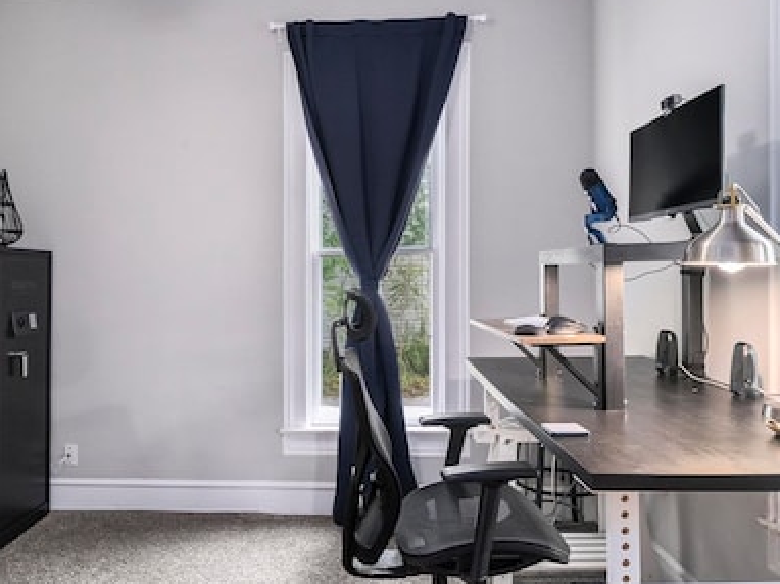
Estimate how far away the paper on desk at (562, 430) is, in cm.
132.6
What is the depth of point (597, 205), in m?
2.375
